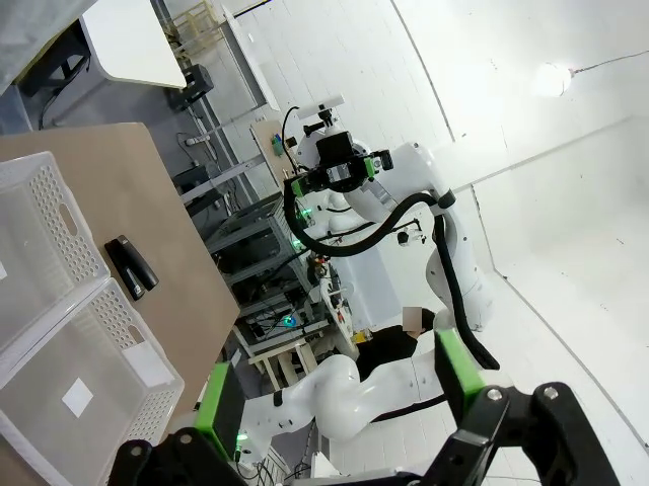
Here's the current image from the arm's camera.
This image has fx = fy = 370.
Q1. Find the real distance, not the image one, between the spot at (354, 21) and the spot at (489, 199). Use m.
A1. 2.569 meters.

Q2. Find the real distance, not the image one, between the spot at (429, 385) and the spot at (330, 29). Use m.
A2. 3.718 meters.

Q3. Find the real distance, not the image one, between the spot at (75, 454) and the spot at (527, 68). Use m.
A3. 4.665 meters.

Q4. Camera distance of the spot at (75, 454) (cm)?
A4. 34.3 centimeters.

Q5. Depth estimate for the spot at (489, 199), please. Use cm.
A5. 412.3 centimeters.

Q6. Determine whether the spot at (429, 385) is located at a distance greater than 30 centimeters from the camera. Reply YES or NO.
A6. YES.

